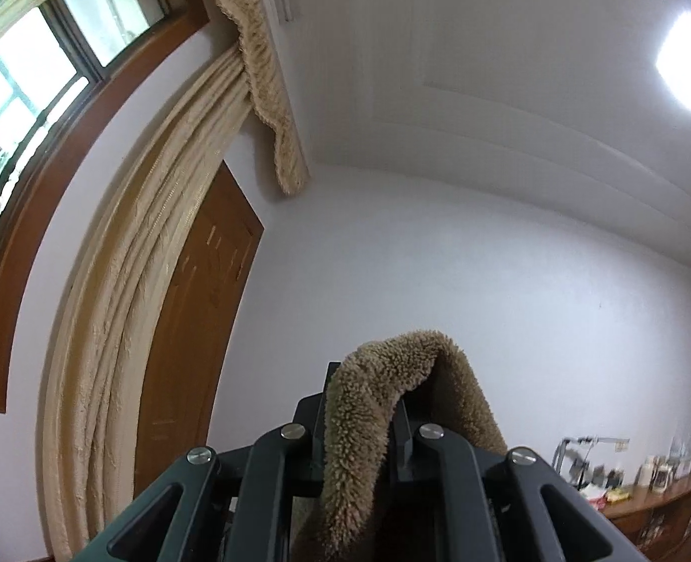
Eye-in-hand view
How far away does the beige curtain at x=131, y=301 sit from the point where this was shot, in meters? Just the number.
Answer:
0.813
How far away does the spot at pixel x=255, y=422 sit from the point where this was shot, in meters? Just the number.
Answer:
1.650
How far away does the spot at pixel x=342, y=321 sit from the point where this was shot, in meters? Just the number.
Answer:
1.855
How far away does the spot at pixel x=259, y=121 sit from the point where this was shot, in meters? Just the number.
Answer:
1.640
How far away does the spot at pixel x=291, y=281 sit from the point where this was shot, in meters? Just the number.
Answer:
1.987
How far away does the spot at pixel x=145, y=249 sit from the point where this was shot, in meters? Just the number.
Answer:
0.834
